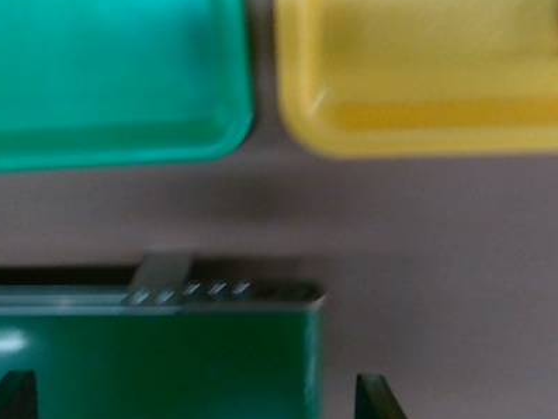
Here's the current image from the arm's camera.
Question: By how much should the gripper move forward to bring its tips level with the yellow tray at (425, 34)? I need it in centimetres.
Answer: Still 15.7 cm.

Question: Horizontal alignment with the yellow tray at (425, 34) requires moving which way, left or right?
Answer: Right, that's it.

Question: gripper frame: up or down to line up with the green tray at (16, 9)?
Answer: Shift up.

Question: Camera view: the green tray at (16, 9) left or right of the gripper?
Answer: Looks like left.

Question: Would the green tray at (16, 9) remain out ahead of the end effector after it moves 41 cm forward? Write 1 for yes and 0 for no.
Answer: 0

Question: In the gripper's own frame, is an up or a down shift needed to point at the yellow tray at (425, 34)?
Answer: You'd move up.

